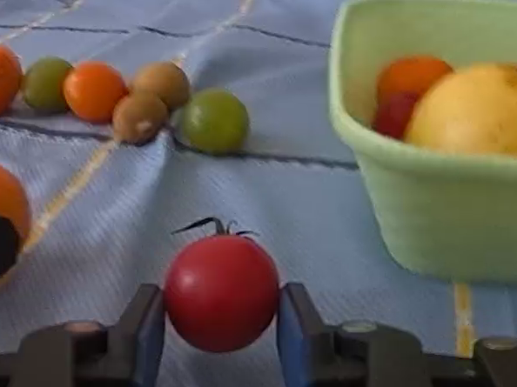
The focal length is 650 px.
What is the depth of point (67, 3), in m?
0.547
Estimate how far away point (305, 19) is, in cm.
44.5
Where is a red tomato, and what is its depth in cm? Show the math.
Position in the image: (220, 293)
Edge pixels: (208, 234), (237, 351)
Span in the image = √((237 − 208)² + (351 − 234)²) = 121 px
Actual span ≈ 2.7 cm
Distance = focal length × actual span ÷ span in the image = 650 × 2.7 ÷ 121 = 14.5 cm
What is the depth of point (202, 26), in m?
0.452
